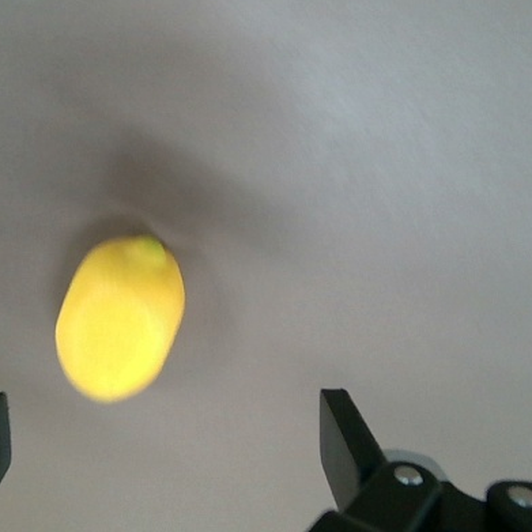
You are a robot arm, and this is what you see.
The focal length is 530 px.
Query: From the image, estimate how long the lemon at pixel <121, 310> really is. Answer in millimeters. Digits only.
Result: 85
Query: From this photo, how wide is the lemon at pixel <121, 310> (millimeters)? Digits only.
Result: 56
